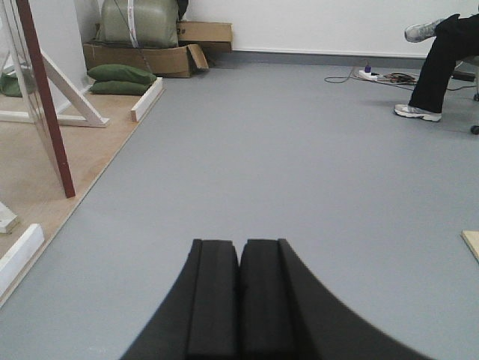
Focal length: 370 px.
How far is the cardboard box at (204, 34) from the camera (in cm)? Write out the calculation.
True size ≈ 23.3 cm
Edge pixels: (203, 50), (205, 22)
Size in pixels = √((205 − 203)² + (50 − 22)²) = 28 px
Depth = focal length × true size / size in pixels = 370 × 23.3 / 28 = 307.9 cm
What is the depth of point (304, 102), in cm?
271.6
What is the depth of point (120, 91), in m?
2.701
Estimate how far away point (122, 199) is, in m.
1.652
